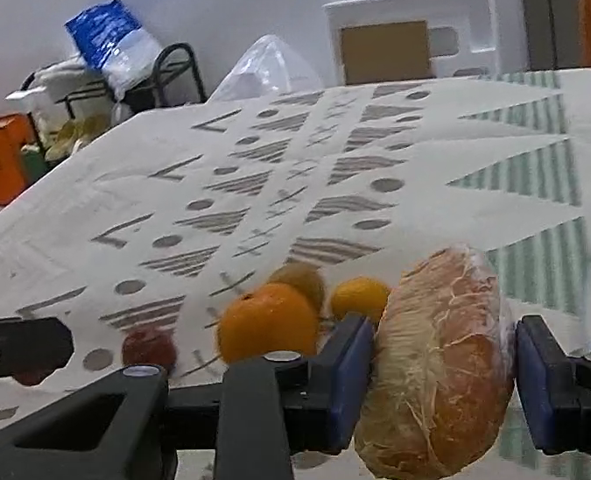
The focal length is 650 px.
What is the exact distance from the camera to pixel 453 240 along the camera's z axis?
0.318 meters

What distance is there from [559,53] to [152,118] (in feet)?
4.344

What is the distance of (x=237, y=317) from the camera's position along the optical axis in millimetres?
268

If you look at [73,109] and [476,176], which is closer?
[476,176]

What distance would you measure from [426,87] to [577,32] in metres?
1.271

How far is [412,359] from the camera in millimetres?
122

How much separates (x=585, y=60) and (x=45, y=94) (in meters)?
1.873

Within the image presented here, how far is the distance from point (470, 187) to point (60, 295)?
0.247m

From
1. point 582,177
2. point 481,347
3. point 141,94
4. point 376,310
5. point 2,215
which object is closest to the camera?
point 481,347

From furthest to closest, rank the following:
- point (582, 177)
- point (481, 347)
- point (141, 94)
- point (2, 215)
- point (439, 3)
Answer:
point (141, 94) → point (439, 3) → point (2, 215) → point (582, 177) → point (481, 347)

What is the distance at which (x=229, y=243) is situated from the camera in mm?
372

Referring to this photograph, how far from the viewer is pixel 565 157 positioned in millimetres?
356

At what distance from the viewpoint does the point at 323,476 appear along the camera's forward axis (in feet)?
0.724

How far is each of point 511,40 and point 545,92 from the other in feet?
4.281

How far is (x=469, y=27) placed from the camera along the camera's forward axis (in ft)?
5.316

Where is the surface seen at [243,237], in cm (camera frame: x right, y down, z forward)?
(-3.0, -0.1, 37.3)

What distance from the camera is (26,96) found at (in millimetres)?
2064

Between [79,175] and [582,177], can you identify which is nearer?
[582,177]

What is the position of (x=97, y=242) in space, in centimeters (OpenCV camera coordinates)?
(-13.2, 0.4, 42.2)

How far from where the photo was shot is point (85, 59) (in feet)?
6.215

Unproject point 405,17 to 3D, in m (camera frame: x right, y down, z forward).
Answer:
(0.284, -0.596, 1.664)

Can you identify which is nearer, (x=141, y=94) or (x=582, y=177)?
(x=582, y=177)

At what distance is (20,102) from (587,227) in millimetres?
2186
